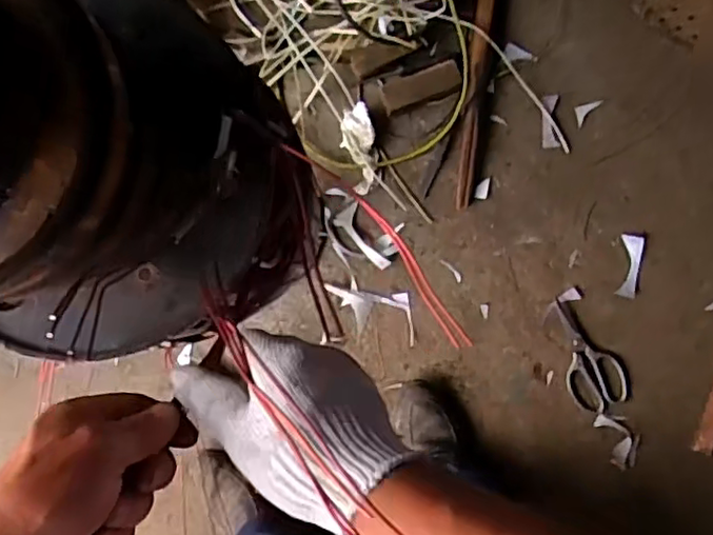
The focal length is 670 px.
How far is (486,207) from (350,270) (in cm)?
25.3

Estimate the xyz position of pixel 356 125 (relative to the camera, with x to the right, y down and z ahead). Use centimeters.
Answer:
(0.0, -23.3, 110.1)

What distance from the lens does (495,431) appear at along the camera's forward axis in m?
1.115

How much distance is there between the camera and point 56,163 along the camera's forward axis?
221 mm

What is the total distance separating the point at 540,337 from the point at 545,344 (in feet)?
0.046

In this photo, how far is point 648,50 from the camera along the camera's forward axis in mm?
1133

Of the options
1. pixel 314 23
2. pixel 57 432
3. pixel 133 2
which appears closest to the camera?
pixel 57 432

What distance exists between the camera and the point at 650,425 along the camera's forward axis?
116.5cm

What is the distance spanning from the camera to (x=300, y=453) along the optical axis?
1.111 ft

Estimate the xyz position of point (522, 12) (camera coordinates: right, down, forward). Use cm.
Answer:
(29.0, -44.6, 116.9)

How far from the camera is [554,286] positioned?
1120mm

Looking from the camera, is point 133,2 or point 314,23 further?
point 314,23

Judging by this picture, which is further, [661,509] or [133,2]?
[661,509]

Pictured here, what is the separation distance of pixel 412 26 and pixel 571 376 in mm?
633

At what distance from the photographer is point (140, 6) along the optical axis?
37.6 cm

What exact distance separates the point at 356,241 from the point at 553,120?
1.288 feet

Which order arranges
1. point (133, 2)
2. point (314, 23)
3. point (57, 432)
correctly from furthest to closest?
1. point (314, 23)
2. point (133, 2)
3. point (57, 432)

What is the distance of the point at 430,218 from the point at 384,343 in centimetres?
22.4

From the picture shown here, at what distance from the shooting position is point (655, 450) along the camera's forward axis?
1157mm

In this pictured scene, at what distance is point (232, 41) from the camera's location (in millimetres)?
1077

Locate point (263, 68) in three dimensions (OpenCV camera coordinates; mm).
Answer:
(-152, -327, 1102)

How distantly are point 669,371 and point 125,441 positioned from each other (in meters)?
1.071

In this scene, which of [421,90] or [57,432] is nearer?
[57,432]
